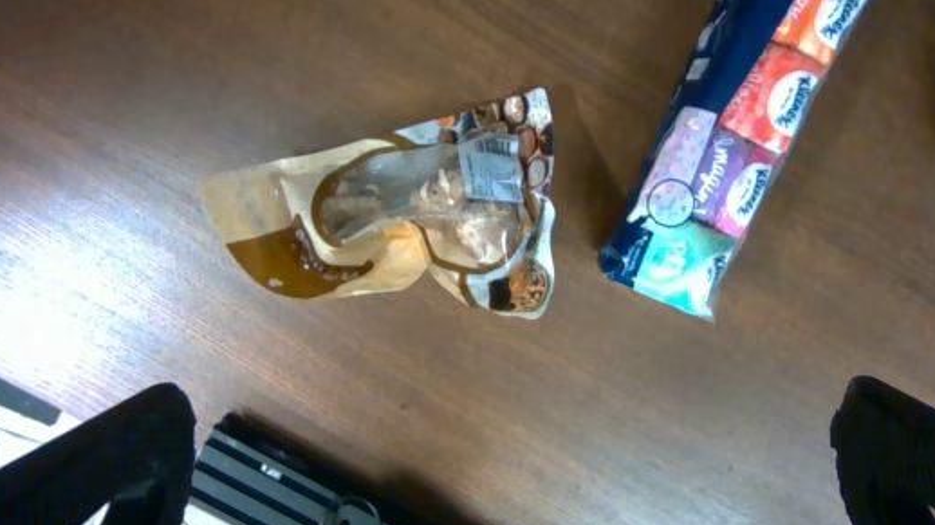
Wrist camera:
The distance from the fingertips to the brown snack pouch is 27.2 centimeters.
